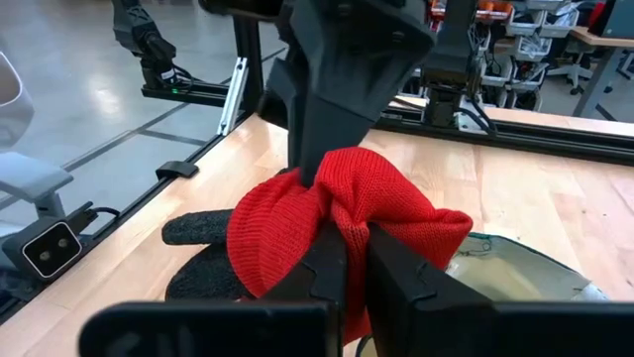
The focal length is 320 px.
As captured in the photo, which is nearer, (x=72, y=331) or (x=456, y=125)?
(x=72, y=331)

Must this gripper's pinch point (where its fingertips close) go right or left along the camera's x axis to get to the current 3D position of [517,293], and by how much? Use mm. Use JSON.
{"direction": "right", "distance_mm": 96}

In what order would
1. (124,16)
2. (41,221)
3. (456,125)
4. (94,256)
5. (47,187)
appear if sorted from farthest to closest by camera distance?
(47,187)
(124,16)
(456,125)
(94,256)
(41,221)

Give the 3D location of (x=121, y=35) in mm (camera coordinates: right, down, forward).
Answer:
(-397, -291, 641)

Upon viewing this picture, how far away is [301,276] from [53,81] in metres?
4.176

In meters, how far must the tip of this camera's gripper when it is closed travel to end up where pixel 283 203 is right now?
0.025

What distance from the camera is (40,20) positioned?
4.212 m

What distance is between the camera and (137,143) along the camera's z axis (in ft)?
7.186

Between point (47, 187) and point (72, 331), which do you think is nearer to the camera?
point (72, 331)

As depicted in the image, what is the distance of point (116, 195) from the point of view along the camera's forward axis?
1716 millimetres

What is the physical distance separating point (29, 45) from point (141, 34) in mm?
4885

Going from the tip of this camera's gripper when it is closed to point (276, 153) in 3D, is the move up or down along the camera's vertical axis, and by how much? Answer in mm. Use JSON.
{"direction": "up", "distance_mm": 62}

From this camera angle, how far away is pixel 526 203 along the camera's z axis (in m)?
0.423

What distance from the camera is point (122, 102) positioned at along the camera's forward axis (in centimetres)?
276.7

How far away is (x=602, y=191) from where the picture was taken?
0.445 metres

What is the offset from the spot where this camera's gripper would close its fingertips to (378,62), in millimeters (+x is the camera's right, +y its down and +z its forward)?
(16, -68, 27)

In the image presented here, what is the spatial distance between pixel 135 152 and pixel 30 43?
136.99 inches

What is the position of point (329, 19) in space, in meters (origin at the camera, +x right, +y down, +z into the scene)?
(0.005, -0.064, 0.127)

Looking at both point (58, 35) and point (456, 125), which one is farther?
point (58, 35)

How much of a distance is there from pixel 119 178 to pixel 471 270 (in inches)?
82.21

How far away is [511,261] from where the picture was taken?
174 millimetres

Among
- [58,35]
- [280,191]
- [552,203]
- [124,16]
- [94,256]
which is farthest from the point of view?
[58,35]

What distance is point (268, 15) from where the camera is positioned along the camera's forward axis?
0.562 ft

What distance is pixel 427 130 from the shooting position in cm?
57.0

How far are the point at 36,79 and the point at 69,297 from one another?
4013mm

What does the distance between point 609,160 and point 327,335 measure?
658 mm

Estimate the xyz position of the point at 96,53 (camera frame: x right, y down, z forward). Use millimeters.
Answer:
(-2738, -1564, 3925)
